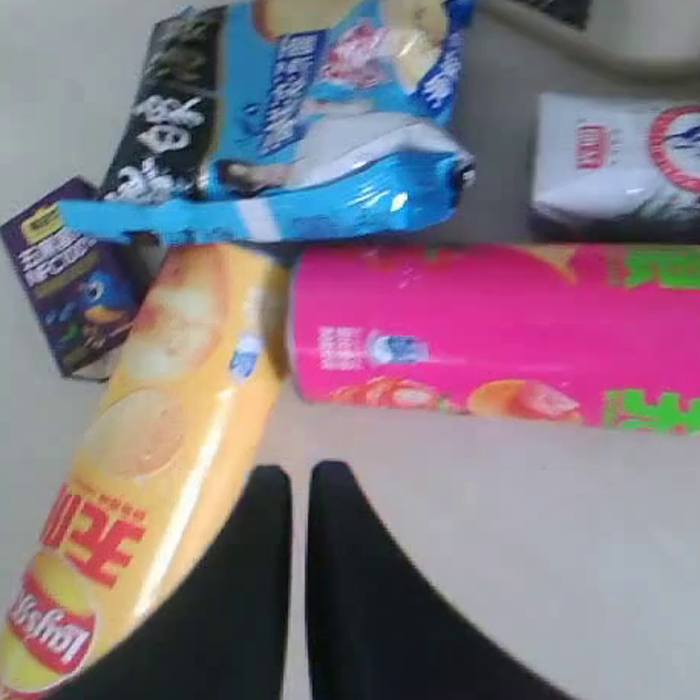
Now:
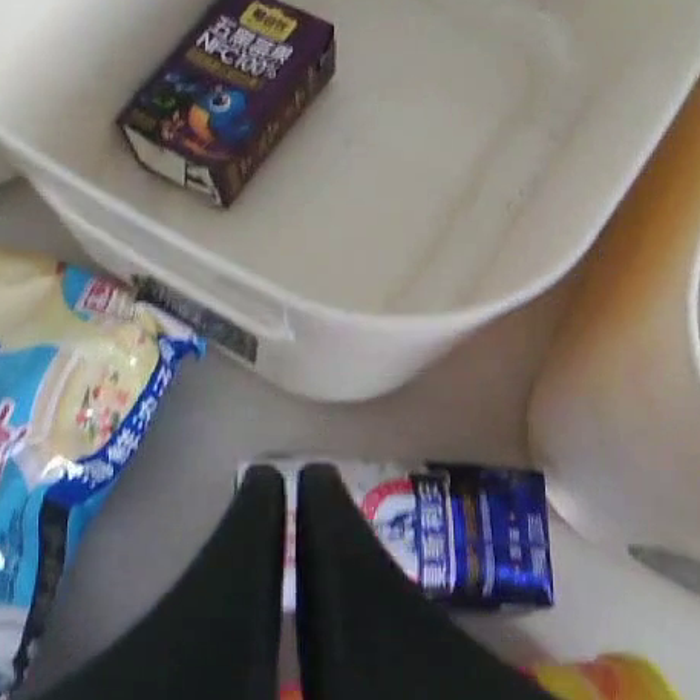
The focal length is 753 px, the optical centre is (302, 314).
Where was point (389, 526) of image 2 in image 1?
[680, 137]
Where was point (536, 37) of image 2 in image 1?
out of view
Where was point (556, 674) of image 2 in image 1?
out of view
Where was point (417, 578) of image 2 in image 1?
out of view
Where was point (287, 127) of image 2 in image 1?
out of view
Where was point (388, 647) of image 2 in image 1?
on the gripper
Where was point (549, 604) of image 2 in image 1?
out of view
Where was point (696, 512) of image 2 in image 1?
out of view
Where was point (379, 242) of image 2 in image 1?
out of view
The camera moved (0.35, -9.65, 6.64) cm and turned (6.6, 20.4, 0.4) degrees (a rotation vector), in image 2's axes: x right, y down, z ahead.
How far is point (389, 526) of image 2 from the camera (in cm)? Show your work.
Same point in image 1: (680, 137)
Lens distortion: small
With the camera's turn undone = (680, 137) rotated by (-6.6, -20.4, -0.4) degrees = (380, 239)
Parallax in y = 239 - 526 = -287 px
Pixels from centre = 239 - 314 = -75 px
Depth = (focal length * move down - pixels from centre * move ahead) / parallax = (753 * (-9.65) - (-75) * 6.64) / (-287) = (-7266.45 - (-498)) / (-287) = -6768.45 / (-287) = 23.6 cm
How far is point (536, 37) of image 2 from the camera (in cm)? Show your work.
Same point in image 1: out of view, so can't triangulate
Depth ≈ 35.4 cm
